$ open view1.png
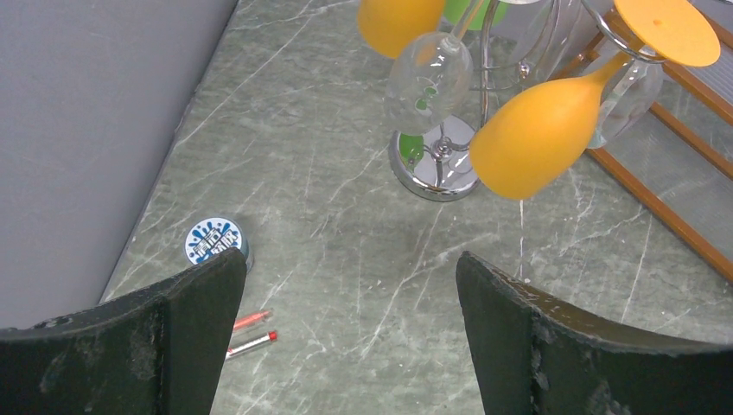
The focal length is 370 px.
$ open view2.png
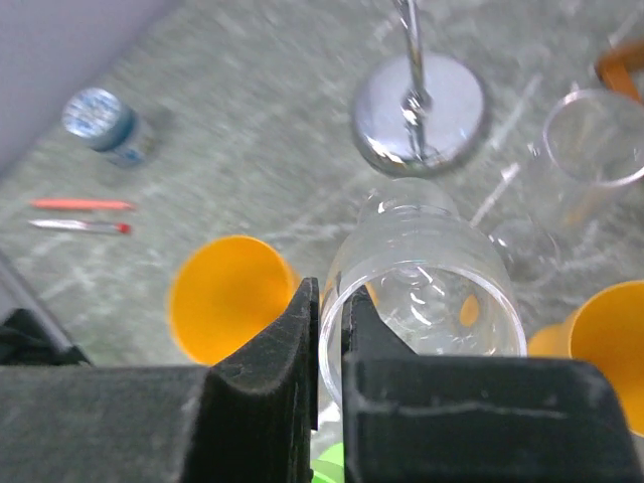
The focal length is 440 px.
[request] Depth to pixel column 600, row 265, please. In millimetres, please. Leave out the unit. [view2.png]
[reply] 376
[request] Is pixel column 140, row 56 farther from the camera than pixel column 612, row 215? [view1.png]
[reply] no
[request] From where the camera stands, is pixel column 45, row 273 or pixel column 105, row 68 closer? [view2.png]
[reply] pixel column 45, row 273
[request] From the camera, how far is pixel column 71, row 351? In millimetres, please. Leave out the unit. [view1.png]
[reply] 61
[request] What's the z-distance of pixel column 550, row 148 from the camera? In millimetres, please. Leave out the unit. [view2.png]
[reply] 223
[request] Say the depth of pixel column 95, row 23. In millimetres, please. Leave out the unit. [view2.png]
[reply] 571
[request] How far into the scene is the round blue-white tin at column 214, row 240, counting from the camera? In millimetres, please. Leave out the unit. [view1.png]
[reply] 400
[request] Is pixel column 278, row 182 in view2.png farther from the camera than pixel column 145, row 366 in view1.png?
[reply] yes
